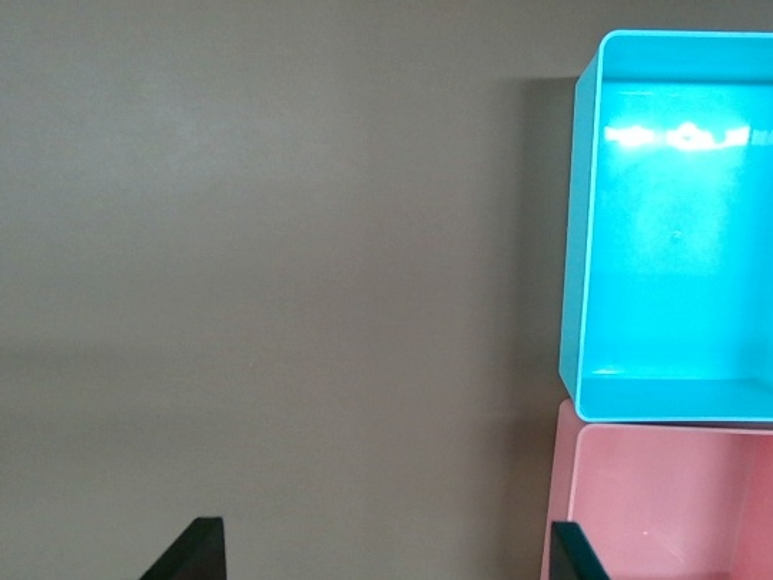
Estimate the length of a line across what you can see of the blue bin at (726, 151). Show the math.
Physical size ≈ 32.4 cm
Edges: (711, 420), (734, 34)
Size in the image = √((734 − 711)² + (420 − 34)²) = 387 px
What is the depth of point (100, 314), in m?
0.566
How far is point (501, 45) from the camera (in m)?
0.520
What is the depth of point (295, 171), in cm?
54.0
